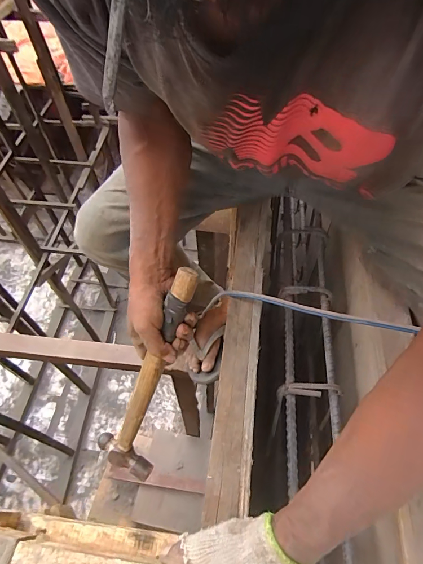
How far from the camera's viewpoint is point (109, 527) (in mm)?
638

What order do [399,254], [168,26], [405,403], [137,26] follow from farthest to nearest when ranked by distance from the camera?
[399,254]
[405,403]
[137,26]
[168,26]

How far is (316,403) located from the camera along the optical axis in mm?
600

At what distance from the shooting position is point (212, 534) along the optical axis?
0.300 metres

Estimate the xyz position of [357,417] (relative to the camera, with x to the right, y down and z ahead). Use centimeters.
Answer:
(12.6, 11.7, 29.1)

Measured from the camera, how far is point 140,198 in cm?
42.6

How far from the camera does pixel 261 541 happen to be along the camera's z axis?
0.934ft

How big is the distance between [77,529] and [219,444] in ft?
1.509

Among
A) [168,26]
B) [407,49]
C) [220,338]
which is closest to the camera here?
[407,49]

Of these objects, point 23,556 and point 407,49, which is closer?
point 407,49

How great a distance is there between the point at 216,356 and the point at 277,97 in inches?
25.67

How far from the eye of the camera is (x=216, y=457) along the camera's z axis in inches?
14.56

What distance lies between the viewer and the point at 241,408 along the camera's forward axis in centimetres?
39.4

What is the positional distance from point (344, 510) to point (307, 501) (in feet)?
0.105

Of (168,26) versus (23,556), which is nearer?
(168,26)

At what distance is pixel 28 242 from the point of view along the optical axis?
8.499ft

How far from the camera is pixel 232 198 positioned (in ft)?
1.765

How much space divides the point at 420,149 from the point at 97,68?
0.943ft

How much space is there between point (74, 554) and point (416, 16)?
18.60 inches

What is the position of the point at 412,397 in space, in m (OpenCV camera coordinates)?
(0.153, 0.088, 0.256)

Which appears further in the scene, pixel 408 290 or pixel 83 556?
pixel 408 290

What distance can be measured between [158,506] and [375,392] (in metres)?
1.519

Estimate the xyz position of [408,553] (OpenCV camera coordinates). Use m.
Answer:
(0.188, 0.259, 0.322)
